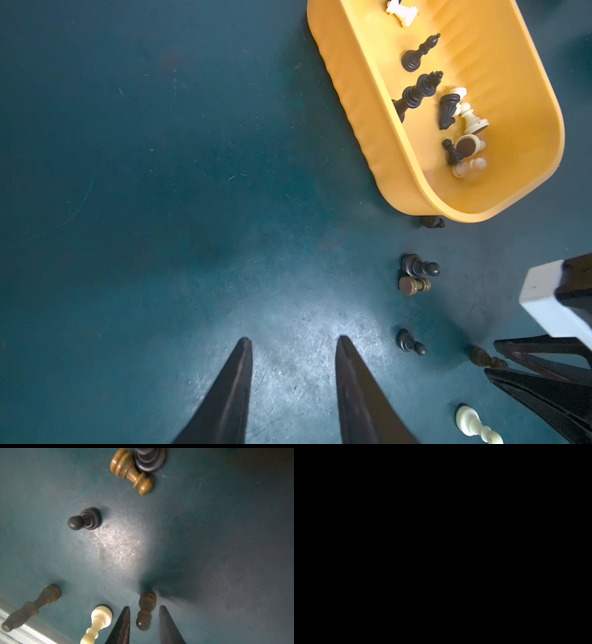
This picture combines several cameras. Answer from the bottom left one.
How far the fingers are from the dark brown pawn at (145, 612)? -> Roughly 0.005 meters.
